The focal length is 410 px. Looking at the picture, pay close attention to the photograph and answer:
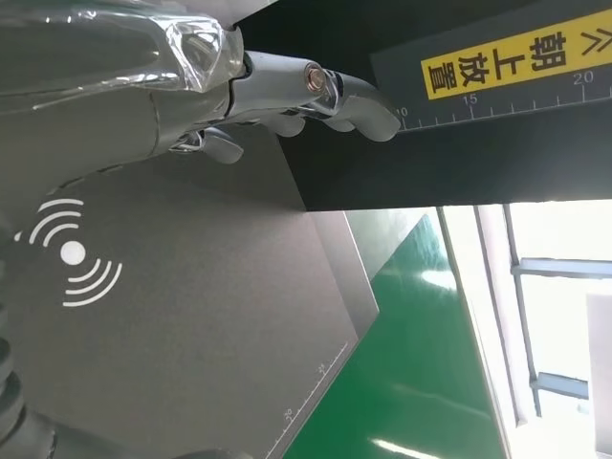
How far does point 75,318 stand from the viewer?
201 millimetres

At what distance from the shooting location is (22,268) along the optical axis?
18.3 centimetres

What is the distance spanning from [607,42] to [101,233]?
251 millimetres

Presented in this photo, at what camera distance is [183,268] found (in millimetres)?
251

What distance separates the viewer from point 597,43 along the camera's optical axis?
0.178 m

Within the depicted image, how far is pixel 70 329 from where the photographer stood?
19.9 cm

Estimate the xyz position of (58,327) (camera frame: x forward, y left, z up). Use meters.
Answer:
(0.195, 0.120, -0.048)

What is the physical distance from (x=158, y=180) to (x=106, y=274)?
0.062 metres

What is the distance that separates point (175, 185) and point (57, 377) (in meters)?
0.120

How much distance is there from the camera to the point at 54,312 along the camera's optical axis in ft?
0.636

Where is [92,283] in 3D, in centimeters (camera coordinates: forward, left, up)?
(20.9, 11.1, -2.8)

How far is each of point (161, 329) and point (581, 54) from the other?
0.252m

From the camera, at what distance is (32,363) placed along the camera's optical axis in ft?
0.609

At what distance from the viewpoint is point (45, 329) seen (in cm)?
19.0

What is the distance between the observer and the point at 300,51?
26.1 cm

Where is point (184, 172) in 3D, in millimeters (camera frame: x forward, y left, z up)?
(253, 76, 35)
